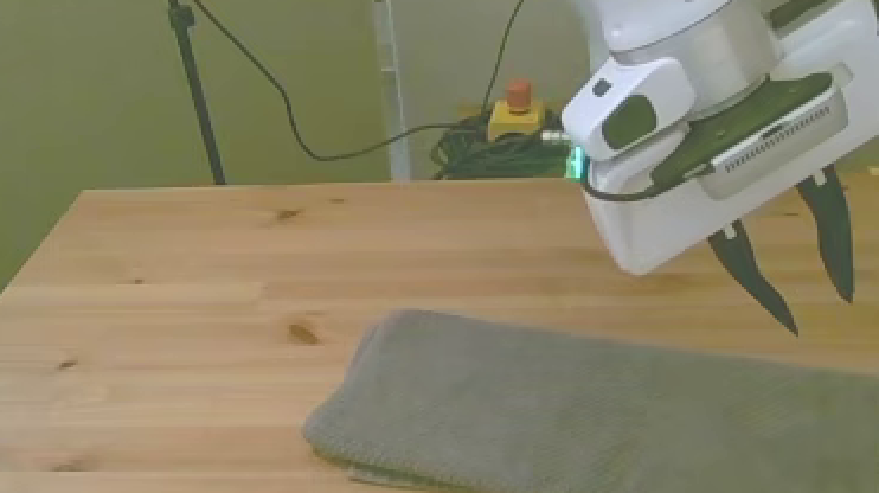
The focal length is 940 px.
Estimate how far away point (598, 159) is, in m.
0.517
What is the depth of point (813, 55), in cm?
52.9
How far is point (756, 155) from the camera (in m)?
0.545
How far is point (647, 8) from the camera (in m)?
0.489
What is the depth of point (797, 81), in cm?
53.6
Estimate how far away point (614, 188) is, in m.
0.532
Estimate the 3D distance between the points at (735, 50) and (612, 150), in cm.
8.3
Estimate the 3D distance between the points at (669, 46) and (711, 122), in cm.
5.5
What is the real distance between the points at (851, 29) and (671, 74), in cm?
11.5
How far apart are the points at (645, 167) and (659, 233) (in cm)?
4.3
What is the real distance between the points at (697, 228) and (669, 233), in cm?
1.8
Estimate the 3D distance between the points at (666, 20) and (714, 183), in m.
0.107
